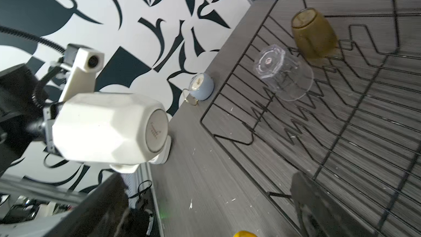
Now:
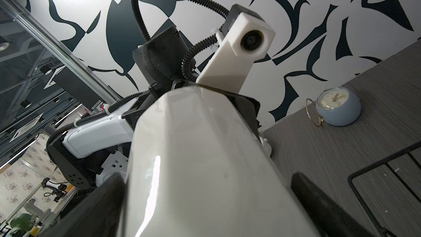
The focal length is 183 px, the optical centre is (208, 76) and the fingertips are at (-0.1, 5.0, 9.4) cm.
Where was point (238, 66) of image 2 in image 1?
[89, 78]
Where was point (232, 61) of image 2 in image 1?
[84, 76]
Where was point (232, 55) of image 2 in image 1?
[83, 73]
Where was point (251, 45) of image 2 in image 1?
[93, 64]
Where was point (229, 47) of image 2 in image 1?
[79, 69]
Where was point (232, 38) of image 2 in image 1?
[80, 64]
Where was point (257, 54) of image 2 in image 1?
[98, 68]
